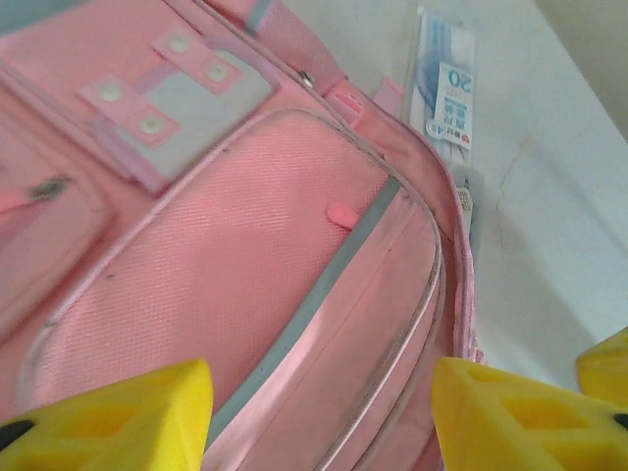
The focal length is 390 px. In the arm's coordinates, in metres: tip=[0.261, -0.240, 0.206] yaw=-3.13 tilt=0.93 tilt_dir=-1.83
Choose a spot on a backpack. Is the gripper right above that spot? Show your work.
Backpack: pixel (212, 201)
Where the gripper would land: (247, 390)
Offset right in the picture: about -0.027 m
Offset up in the picture: about 0.103 m
Picture right, in the arm's axes = (cos(yaw), sin(yaw)) = (cos(-3.13), sin(-3.13)) = (-1.000, -0.012)
Picture up, in the arm's axes = (-sin(yaw), cos(yaw)) = (0.012, -1.000)
Move = offset right * picture right + offset up * picture up = -0.027 * (-1.000, -0.012) + 0.103 * (0.012, -1.000) = (0.028, -0.103) m
New position = tip + move = (0.261, -0.240) + (0.028, -0.103) = (0.289, -0.343) m
Length of the move = sqrt(0.028^2 + (-0.103)^2) = 0.107 m
Lined up (within 0.02 m)? 0.107 >= 0.02, so no
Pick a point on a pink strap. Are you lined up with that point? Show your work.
Pink strap: pixel (389, 97)
Where the gripper would land: (247, 390)
Offset right in the picture: about 0.140 m
Offset up in the picture: about 0.287 m
Picture right, in the arm's axes = (cos(yaw), sin(yaw)) = (cos(-3.13), sin(-3.13)) = (-1.000, -0.012)
Picture up, in the arm's axes = (-sin(yaw), cos(yaw)) = (0.012, -1.000)
Move = offset right * picture right + offset up * picture up = 0.140 * (-1.000, -0.012) + 0.287 * (0.012, -1.000) = (-0.137, -0.289) m
New position = tip + move = (0.261, -0.240) + (-0.137, -0.289) = (0.124, -0.529) m
Length of the move = sqrt((-0.137)^2 + (-0.289)^2) = 0.320 m
Lined up (within 0.02 m)? 0.320 >= 0.02, so no
